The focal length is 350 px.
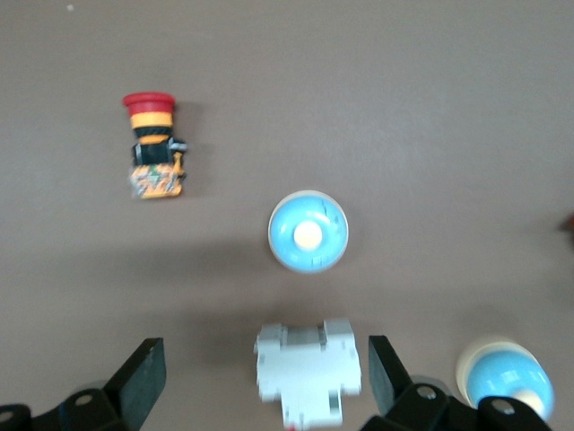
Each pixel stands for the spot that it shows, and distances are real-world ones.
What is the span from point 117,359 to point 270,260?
159 mm

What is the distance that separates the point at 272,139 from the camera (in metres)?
0.283

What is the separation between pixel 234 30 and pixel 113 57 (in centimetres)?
10.2

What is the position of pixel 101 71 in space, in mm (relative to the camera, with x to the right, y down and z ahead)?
(-154, -120, 284)

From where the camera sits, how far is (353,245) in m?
0.287

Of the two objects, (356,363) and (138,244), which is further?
(138,244)

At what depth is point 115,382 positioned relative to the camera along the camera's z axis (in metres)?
0.115

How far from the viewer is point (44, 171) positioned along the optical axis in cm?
29.0

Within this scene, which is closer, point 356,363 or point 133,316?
point 356,363

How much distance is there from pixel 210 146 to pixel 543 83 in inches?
10.70

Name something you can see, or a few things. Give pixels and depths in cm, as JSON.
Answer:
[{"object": "white block", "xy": [308, 368], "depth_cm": 25.7}]

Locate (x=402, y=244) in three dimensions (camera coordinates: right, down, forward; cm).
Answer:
(9.3, 2.3, 28.5)

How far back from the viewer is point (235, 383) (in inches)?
11.65

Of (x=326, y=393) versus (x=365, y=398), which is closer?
(x=326, y=393)

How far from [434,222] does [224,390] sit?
22.7cm

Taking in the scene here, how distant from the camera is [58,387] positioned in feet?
0.985

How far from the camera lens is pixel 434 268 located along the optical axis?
0.286 metres

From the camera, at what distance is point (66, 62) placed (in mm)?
284
